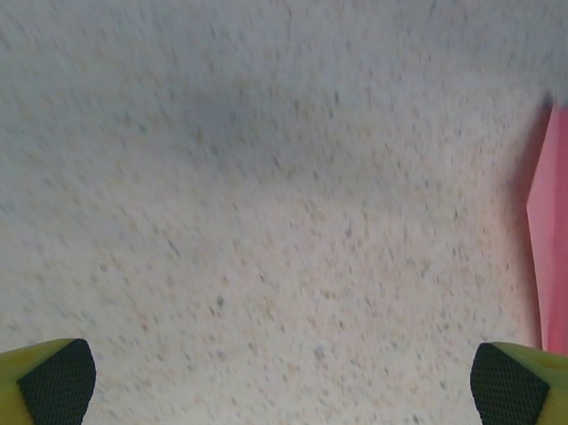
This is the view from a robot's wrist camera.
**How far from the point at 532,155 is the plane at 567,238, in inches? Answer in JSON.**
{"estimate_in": 2.4}

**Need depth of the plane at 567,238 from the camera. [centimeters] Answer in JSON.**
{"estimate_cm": 25.5}

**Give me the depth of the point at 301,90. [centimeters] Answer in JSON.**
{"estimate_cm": 24.1}

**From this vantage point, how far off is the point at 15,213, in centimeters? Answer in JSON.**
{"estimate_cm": 19.7}

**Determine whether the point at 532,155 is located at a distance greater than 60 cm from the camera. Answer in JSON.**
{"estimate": false}

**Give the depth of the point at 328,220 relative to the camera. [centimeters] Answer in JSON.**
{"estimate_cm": 23.5}

